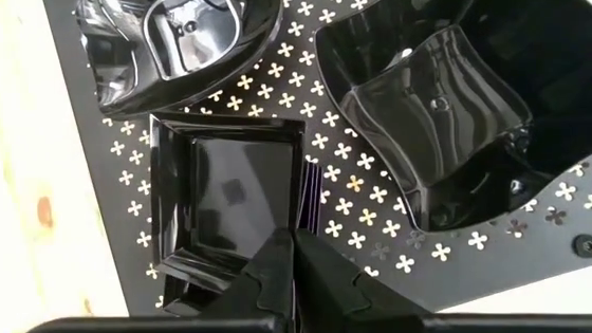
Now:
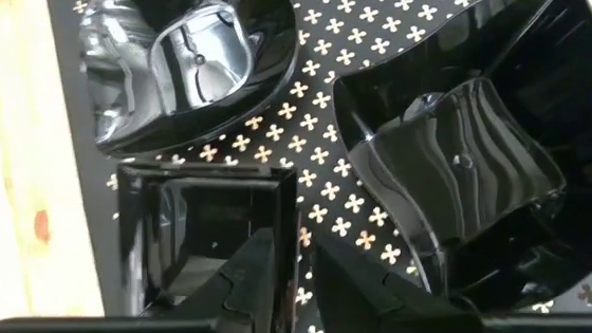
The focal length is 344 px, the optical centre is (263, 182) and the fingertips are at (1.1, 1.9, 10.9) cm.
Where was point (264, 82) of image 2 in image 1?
[252, 41]
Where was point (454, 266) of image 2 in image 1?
[434, 199]
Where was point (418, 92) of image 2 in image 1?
[396, 47]
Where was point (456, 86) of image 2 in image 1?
[429, 35]
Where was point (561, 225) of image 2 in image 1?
[531, 155]
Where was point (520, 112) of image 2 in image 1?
[490, 57]
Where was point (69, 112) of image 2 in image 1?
[68, 85]
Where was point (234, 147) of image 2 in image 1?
[228, 107]
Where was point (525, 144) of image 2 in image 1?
[496, 85]
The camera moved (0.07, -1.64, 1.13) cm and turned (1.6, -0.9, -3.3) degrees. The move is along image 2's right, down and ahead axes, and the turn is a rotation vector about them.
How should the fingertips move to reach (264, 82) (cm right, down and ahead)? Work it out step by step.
Match in image 1: (252, 41)
Lens distortion: small
With the camera's turn undone = (252, 41) rotated by (-1.6, 0.9, 3.3) degrees = (265, 52)
Disparity in y = 52 - 82 = -30 px
Pixels from centre = 52 - 182 = -130 px
Depth = (focal length * move down - pixels from centre * move ahead) / disparity = (344 * (-1.64) - (-130) * 1.13) / (-30) = (-564.16 - (-146.9)) / (-30) = -417.26 / (-30) = 13.9 cm
Right of the camera = (x - centre x) * depth / focal length = (264 - 263) * 13.9 / 344 = 0.0 cm
Down from the camera = (y - centre y) * depth / focal length = (82 - 182) * 13.9 / 344 = -4.0 cm
From the fingertips = (right, down, depth) - fingertips = (0.0, -4.0, 13.9) - (1.1, 1.9, 10.9) = (-1.1, -5.9, 3.0) cm
Between the fingers? no
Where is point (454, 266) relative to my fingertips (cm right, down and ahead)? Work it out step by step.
Match in image 1: (434, 199)
Lens distortion: small
With the camera's turn undone = (434, 199) rotated by (-1.6, 0.9, 3.3) degrees = (440, 219)
Disparity in y = 219 - 266 = -47 px
Pixels from centre = 219 - 182 = 37 px
Depth = (focal length * move down - pixels from centre * move ahead) / disparity = (344 * (-1.64) - 37 * 1.13) / (-47) = (-564.16 - 41.81) / (-47) = -605.97 / (-47) = 12.9 cm
Right of the camera = (x - centre x) * depth / focal length = (454 - 263) * 12.9 / 344 = 7.2 cm
Down from the camera = (y - centre y) * depth / focal length = (266 - 182) * 12.9 / 344 = 3.2 cm
From the fingertips = (right, down, depth) - fingertips = (7.2, 3.2, 12.9) - (1.1, 1.9, 10.9) = (6.1, 1.3, 2.0) cm
Between the fingers? no
